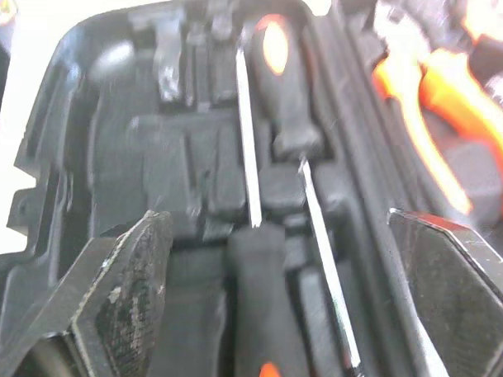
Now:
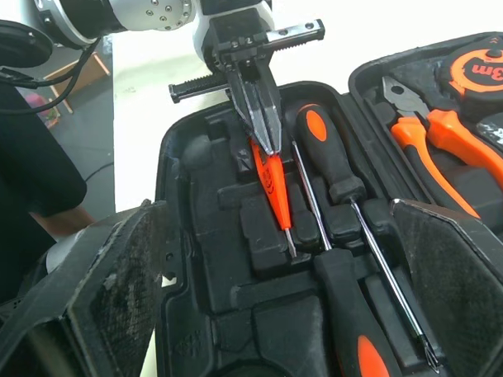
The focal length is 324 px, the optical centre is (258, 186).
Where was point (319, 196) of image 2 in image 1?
[260, 147]
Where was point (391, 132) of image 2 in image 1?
[373, 74]
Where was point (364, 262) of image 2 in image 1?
[302, 248]
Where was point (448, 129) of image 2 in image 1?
[449, 83]
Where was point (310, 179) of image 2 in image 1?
[253, 121]
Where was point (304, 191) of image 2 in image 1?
[239, 138]
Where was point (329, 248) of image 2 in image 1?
[256, 223]
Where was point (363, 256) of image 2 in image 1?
[303, 238]
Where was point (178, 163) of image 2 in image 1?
[78, 73]
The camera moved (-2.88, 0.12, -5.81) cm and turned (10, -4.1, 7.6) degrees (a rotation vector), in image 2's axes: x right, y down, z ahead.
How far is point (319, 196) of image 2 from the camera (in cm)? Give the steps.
Match in image 1: (260, 147)
Lens distortion: small
With the camera's turn undone = (260, 147) rotated by (-10, 4.1, -7.6) degrees = (282, 202)
Shift in x = 282 - 319 = -37 px
Pixels from centre = 282 - 258 = 24 px
Depth = (focal length * move right - pixels from centre * move ahead) / shift = (324 * (-2.88) - 24 * (-5.81)) / (-37) = (-933.12 - (-139.44)) / (-37) = -793.68 / (-37) = 21.5 cm
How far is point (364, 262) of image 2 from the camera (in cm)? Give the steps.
Match in image 1: (302, 248)
Lens distortion: small
With the camera's turn undone = (302, 248) rotated by (-10, 4.1, -7.6) degrees = (341, 302)
Shift in y = 302 - 262 = 40 px
Pixels from centre = 302 - 186 = 116 px
Depth = (focal length * move down - pixels from centre * move ahead) / shift = (324 * 0.12 - 116 * (-5.81)) / 40 = (38.88 - (-673.96)) / 40 = 712.84 / 40 = 17.8 cm
